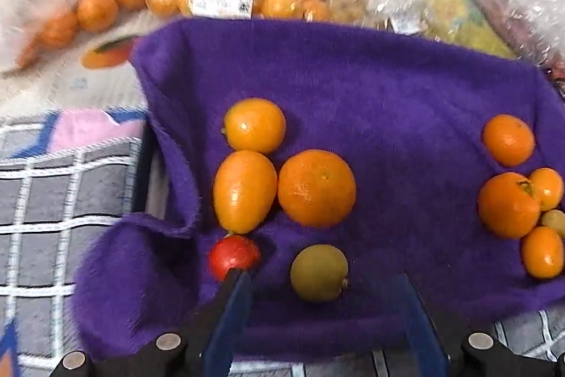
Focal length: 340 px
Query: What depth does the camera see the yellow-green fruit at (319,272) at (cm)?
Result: Depth: 15.1cm.
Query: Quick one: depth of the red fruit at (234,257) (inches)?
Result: I'd estimate 5.8in.
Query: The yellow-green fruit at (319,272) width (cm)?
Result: Roughly 2.7cm.
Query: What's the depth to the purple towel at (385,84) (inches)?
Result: Depth: 9.8in.
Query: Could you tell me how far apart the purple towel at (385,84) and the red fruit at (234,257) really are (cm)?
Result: approx 17.6cm
